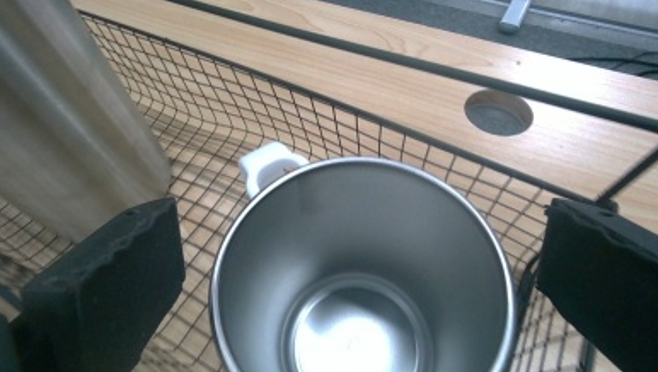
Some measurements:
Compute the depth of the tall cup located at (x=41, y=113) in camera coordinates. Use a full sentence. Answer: In camera coordinates, the tall cup located at (x=41, y=113) has a depth of 0.163 metres.
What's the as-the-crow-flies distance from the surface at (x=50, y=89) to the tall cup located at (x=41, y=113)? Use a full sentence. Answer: The distance separating the surface at (x=50, y=89) and the tall cup located at (x=41, y=113) is roughly 0.012 metres.
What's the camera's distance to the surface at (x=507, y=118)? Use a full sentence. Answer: In this image, the depth of the surface at (x=507, y=118) is roughly 0.302 metres.
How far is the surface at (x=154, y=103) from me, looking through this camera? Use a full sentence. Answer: The distance from the camera to the surface at (x=154, y=103) is 0.309 metres.
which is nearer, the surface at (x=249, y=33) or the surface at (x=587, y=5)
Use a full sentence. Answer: In the depth comparison of the surface at (x=249, y=33) and the surface at (x=587, y=5), the closer one is the surface at (x=249, y=33).
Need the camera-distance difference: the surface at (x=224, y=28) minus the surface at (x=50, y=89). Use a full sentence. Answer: The depth gap between the surface at (x=50, y=89) and the farther surface at (x=224, y=28) is 0.208 metres.
